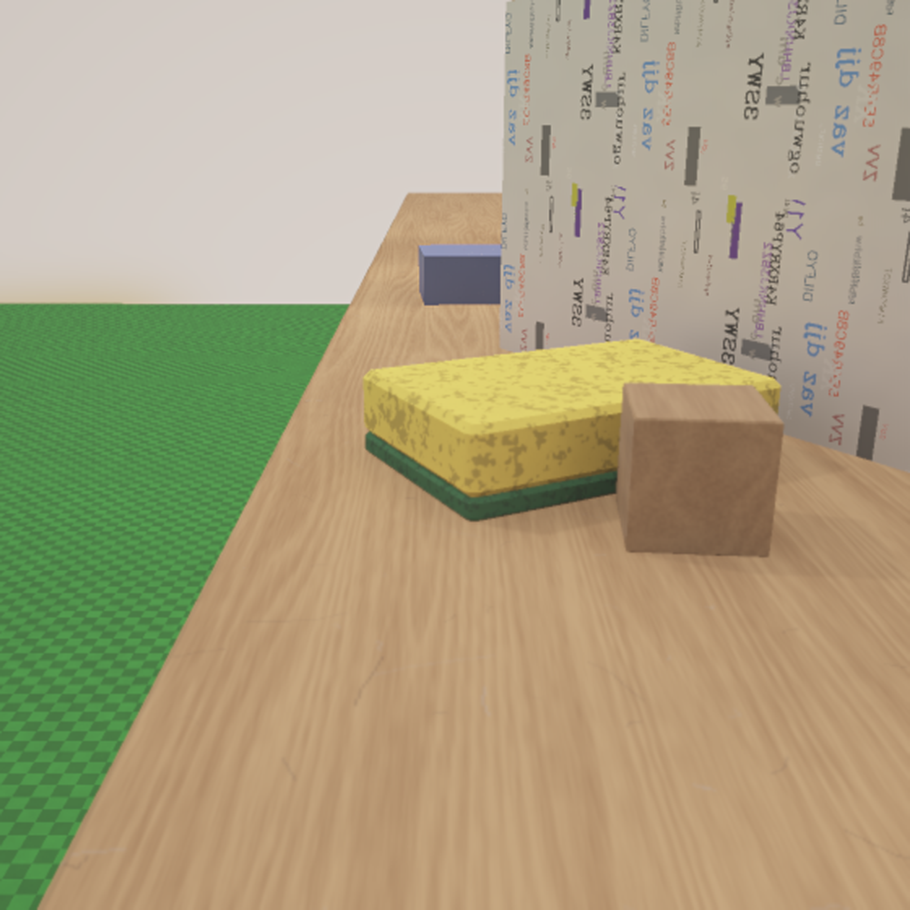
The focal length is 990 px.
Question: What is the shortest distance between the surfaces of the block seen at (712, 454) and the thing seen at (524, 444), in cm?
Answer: 0.4

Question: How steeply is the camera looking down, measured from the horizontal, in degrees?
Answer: 18

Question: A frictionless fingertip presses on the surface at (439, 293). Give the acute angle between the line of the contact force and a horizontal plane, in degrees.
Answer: 0

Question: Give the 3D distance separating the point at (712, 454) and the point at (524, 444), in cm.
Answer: 4.7

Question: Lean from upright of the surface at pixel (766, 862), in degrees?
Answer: 90

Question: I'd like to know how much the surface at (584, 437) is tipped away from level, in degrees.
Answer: 90

